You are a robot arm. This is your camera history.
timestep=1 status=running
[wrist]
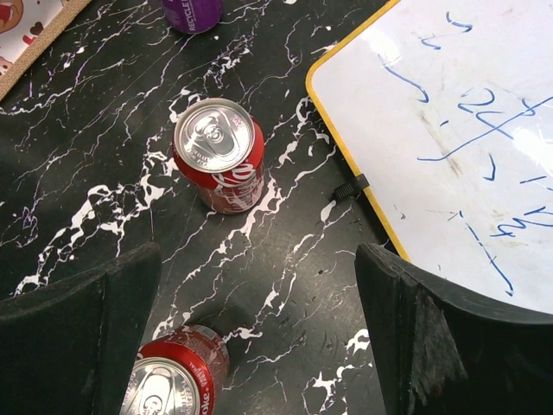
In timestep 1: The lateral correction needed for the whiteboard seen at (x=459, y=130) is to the right.
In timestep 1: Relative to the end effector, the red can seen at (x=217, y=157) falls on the left.
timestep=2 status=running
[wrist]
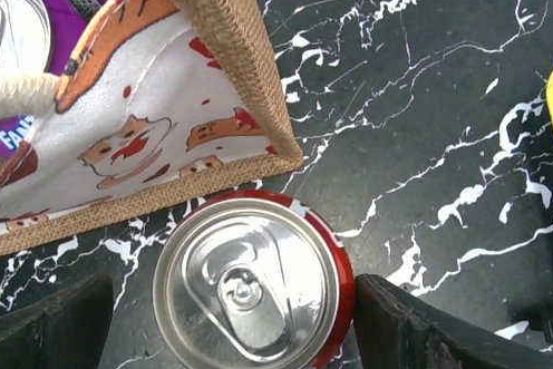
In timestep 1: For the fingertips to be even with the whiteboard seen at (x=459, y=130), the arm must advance 14.1 cm.
